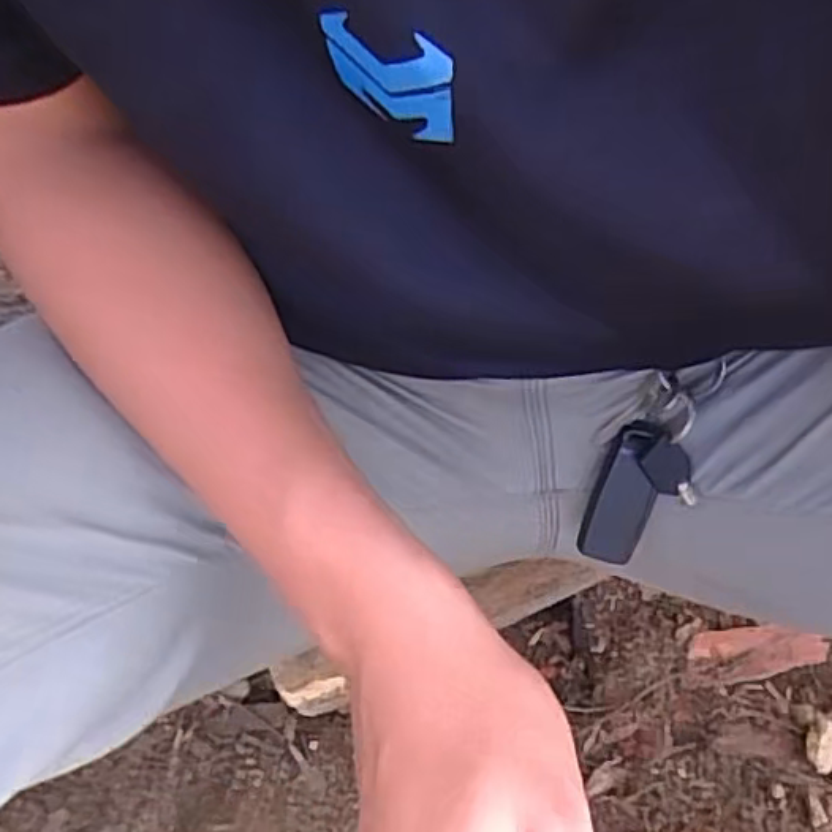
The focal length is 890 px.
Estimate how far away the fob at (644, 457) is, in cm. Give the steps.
Endpoints: (674, 372), (600, 562)
Physical size ≈ 9.7 cm
Size in the image = sqrt((674 - 600)^2 + (562 - 372)^2) = 204 px
Depth = focal length * physical size / size in the image = 890 * 9.7 / 204 = 42.3 cm
